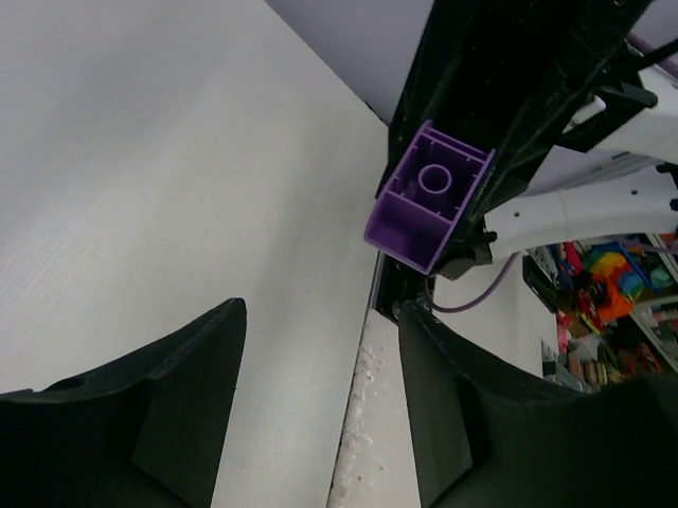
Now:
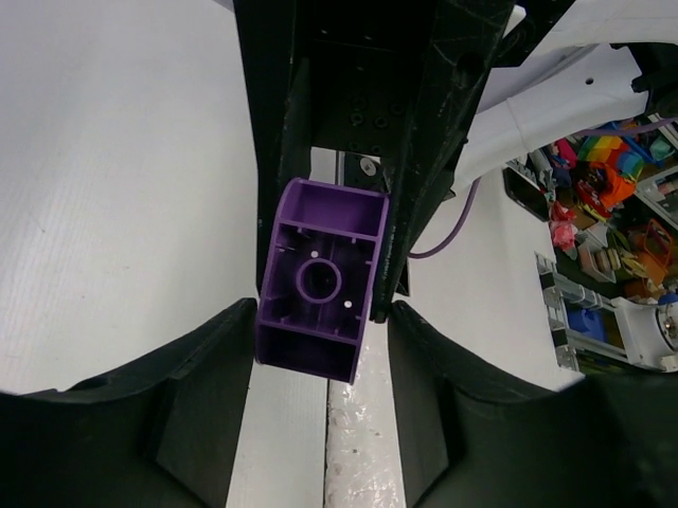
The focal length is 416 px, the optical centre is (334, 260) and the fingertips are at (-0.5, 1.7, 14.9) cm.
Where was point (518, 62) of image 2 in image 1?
[585, 149]
